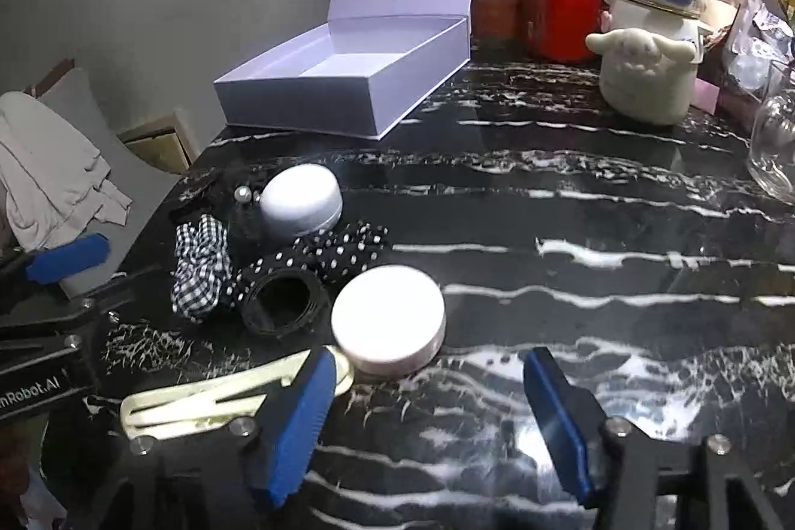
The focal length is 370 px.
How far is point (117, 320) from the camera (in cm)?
19.3
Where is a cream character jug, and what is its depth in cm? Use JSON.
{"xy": [648, 45], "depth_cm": 22.1}
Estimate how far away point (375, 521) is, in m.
0.117
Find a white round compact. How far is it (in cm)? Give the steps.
Pixel: (389, 318)
Edges: (331, 322), (446, 322)
Size in the image = 446 - 331 = 115 px
True size ≈ 5.1 cm
Depth = focal length · true size / size in the image = 370 · 5.1 / 115 = 16.4 cm
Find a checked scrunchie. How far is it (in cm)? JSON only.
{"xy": [199, 261], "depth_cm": 19.1}
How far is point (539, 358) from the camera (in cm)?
10.8
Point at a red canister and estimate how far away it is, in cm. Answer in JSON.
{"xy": [561, 3], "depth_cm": 34.7}
